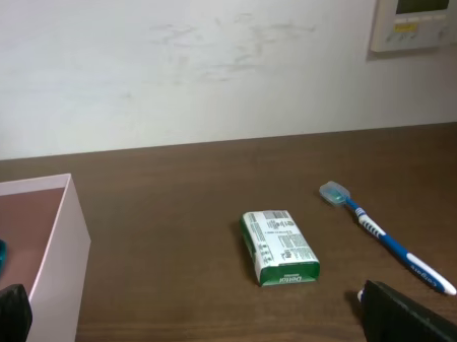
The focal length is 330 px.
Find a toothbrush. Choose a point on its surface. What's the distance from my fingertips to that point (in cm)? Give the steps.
Where the fingertips would meet: at (186, 302), depth ≈ 9.5 cm
Toothbrush: at (335, 193), depth ≈ 42.1 cm
Forward = object depth − fingertip depth = 42.1 − 9.5 = 32.6 cm
Right of the fingertips ≈ 19.1 cm
Down from the fingertips ≈ -2.0 cm
Total distance = √(forward² + right² + down²) = √(32.6² + 19.1² + (-2.0)²) = 37.8 cm
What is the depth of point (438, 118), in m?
0.630
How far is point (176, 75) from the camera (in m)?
0.572
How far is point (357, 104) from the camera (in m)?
0.610
